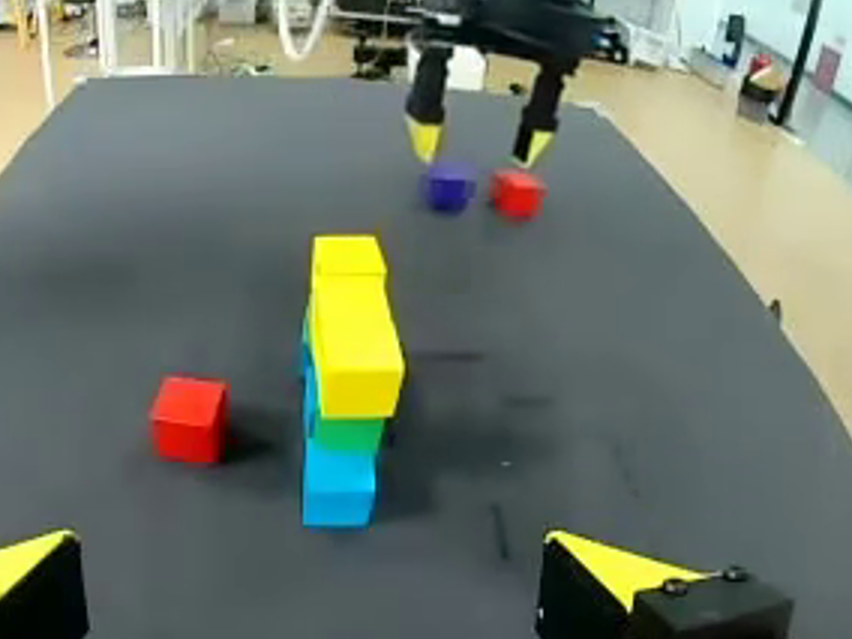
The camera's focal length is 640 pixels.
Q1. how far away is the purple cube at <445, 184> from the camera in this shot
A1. 19.9 inches.

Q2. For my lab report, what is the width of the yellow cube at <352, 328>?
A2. 1.3 inches.

